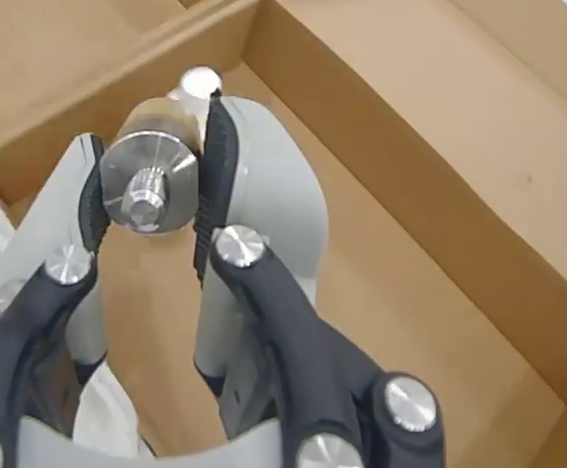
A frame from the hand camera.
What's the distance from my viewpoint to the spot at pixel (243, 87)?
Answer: Approximately 34.5 centimeters.
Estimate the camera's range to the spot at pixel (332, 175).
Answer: Approximately 34.6 centimeters.
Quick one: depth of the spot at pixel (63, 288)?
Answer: Approximately 8.1 centimeters.
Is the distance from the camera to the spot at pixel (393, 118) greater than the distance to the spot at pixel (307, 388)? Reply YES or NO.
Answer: YES.
